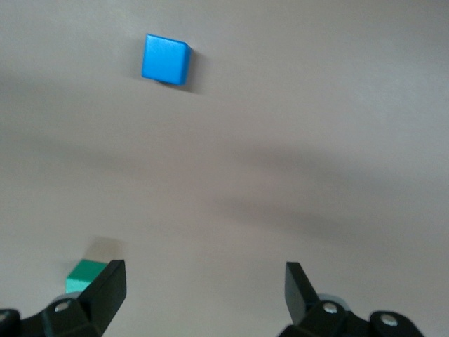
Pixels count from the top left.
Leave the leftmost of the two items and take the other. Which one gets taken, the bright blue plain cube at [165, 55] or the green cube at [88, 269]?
the bright blue plain cube
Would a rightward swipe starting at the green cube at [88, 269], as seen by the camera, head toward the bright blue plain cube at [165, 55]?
yes
